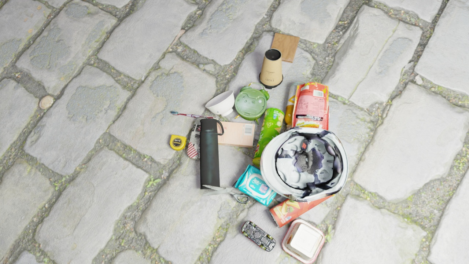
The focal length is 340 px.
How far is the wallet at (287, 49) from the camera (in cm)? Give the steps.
Opposite edges: (289, 35), (282, 60)
True size across the view ≈ 10.5 cm
Size in the image = √((289 - 282)² + (60 - 35)²) = 26 px
Depth = focal length · true size / size in the image = 340 · 10.5 / 26 = 137.3 cm
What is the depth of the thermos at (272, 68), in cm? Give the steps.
Opposite edges: (268, 49), (271, 88)
True size across the view ≈ 14.5 cm
Size in the image = √((271 - 268)² + (88 - 49)²) = 39 px
Depth = focal length · true size / size in the image = 340 · 14.5 / 39 = 126.4 cm
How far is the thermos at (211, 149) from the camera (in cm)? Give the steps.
Opposite edges: (210, 118), (206, 188)
True size across the view ≈ 24.4 cm
Size in the image = √((210 - 206)² + (188 - 118)²) = 70 px
Depth = focal length · true size / size in the image = 340 · 24.4 / 70 = 118.5 cm
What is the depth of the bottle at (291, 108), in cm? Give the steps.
Opposite edges: (300, 81), (286, 129)
True size across the view ≈ 18.1 cm
Size in the image = √((300 - 286)² + (129 - 81)²) = 50 px
Depth = focal length · true size / size in the image = 340 · 18.1 / 50 = 123.1 cm
